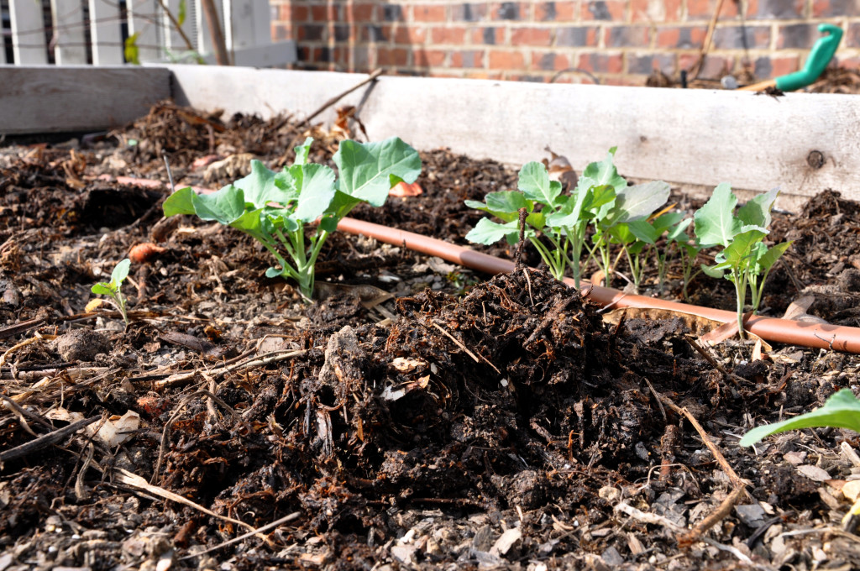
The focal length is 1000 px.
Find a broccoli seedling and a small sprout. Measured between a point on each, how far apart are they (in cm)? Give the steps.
Broccoli seedling: pixel (115, 288), depth ~ 72.6 cm
Small sprout: pixel (302, 201), depth ~ 72.6 cm
Offset across the image ~ 15.0 cm
Depth offset = 72.6 - 72.6 = 0.0 cm
Straight-line distance = sqrt(offset across the image**2 + depth offset**2) = sqrt(15.0**2 + 0.0**2) = 15.0 cm
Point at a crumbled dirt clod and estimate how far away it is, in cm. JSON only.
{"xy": [81, 345], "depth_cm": 69.3}
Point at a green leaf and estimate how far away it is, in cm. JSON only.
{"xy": [374, 168], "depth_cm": 77.6}
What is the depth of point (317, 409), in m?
0.60
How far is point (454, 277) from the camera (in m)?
0.82
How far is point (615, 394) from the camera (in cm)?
61.8
